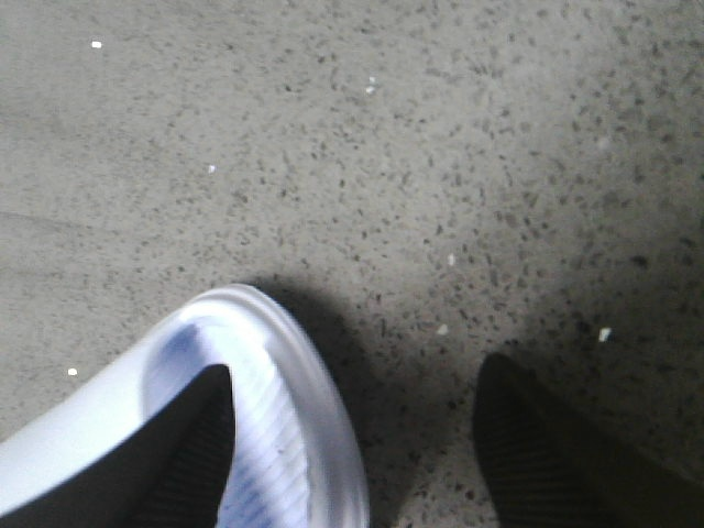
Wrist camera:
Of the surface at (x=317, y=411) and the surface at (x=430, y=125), the surface at (x=317, y=411) is higher.
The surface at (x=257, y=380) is 2.0 cm above the work surface.
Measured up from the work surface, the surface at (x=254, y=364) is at 2.1 cm.
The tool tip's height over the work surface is 3.0 cm.
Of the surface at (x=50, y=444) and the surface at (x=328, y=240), the surface at (x=328, y=240) is lower.
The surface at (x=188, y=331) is 2.5 cm above the work surface.
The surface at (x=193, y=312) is 2.7 cm above the work surface.
